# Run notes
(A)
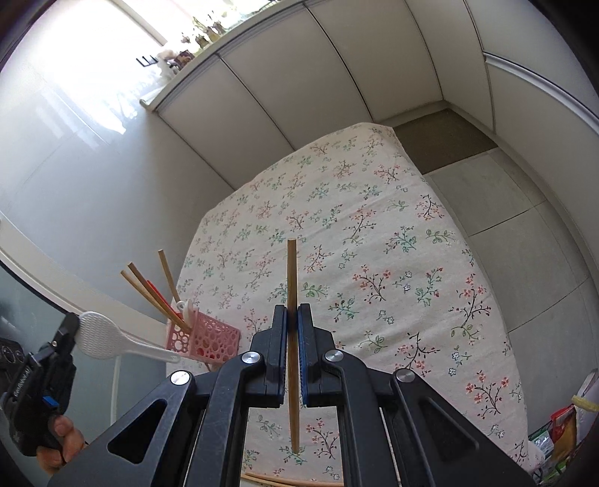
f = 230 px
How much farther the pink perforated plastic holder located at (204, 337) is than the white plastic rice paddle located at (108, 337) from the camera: 0.146 m.
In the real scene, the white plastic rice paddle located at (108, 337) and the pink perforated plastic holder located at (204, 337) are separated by 0.160 m, point to point.
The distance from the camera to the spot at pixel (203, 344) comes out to 0.305 m.
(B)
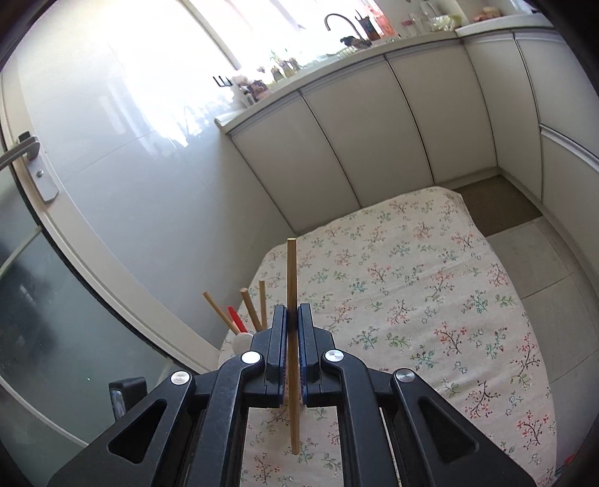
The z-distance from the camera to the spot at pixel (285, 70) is 1.159 m.
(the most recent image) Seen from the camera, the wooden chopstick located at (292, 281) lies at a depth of 0.134 m.
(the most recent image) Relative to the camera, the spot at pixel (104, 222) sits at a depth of 0.423 m.
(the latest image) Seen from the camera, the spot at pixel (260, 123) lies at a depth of 0.919 m.
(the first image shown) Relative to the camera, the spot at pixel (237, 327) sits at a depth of 0.387 m.
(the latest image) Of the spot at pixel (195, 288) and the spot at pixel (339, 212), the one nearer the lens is the spot at pixel (195, 288).
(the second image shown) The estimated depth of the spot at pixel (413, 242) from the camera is 0.459 m.
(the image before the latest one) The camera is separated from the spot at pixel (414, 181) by 0.343 m.
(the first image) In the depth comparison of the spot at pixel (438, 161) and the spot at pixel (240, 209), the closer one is the spot at pixel (240, 209).
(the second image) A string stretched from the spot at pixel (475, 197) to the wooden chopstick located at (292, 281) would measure 1.159 m.
